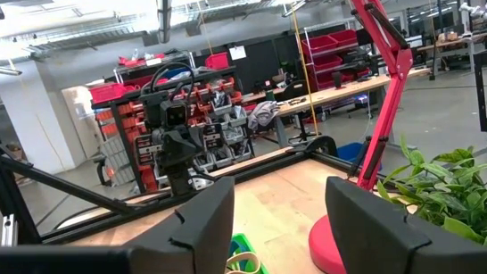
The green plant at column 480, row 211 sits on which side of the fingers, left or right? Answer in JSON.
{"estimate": "right"}

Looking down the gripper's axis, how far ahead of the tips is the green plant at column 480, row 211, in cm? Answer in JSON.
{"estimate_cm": 8.3}

